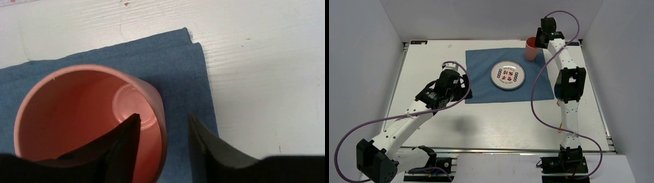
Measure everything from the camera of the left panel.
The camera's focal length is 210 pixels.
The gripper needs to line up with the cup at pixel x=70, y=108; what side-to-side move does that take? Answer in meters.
0.070 m to the left
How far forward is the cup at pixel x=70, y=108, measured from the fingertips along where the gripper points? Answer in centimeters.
about 0.9 cm
